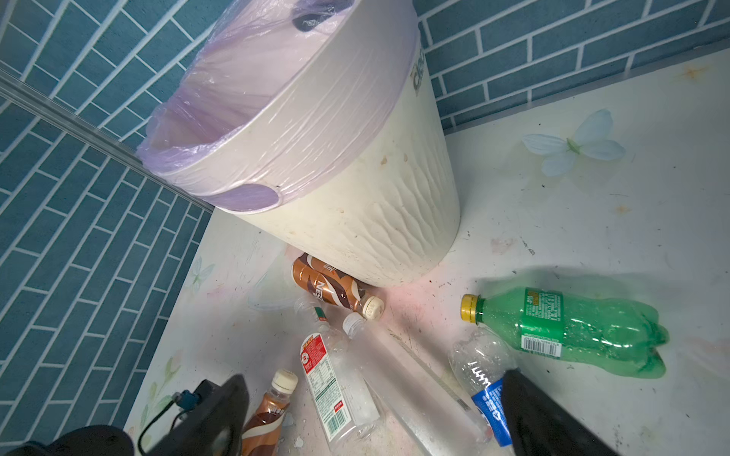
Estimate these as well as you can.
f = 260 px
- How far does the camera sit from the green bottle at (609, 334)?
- 0.219 m
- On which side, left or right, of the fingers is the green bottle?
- right
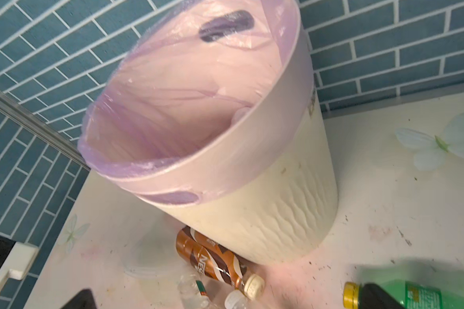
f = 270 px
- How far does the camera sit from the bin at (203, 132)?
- 0.479 m
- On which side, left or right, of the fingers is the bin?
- left
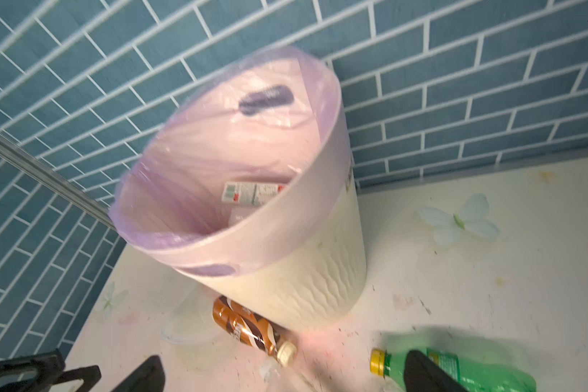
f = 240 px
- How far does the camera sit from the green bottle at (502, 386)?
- 0.248 m
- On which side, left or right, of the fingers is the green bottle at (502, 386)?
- right
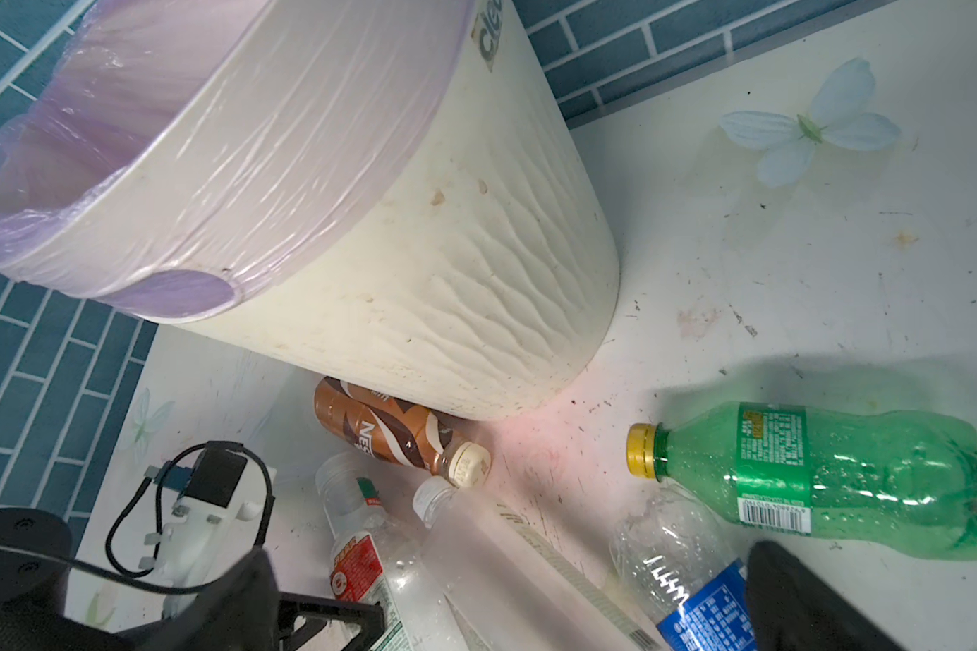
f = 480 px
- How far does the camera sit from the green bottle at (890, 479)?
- 0.216 m
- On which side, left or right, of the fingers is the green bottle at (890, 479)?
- right
